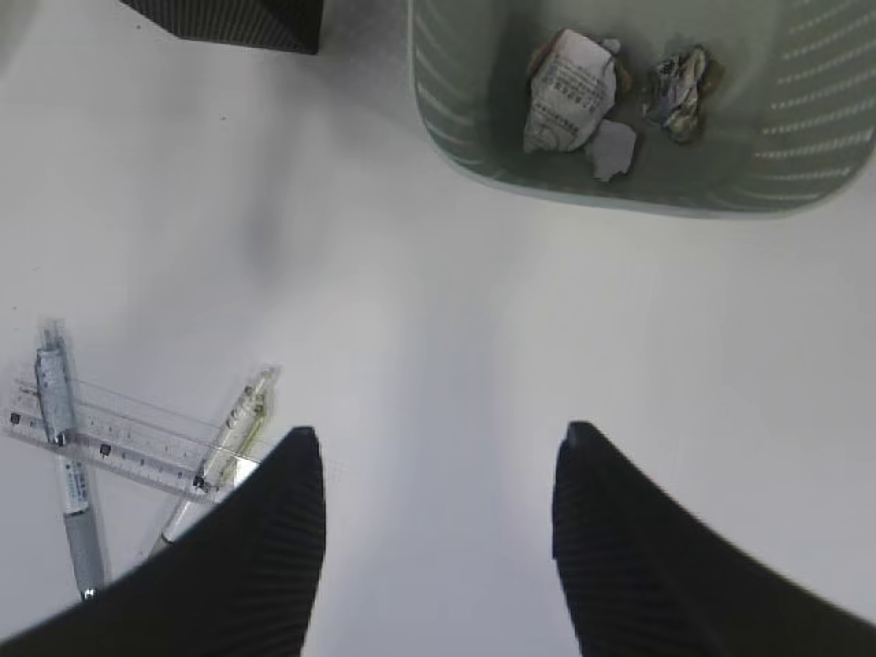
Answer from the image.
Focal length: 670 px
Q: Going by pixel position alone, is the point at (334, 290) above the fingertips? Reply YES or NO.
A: YES
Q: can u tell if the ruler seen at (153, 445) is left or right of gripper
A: left
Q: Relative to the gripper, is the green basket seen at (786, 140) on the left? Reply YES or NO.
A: NO
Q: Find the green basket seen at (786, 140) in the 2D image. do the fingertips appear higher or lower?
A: lower
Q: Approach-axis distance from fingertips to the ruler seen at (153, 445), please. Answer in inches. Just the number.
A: 7.2
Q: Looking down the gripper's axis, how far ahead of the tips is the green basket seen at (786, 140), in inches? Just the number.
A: 6.6
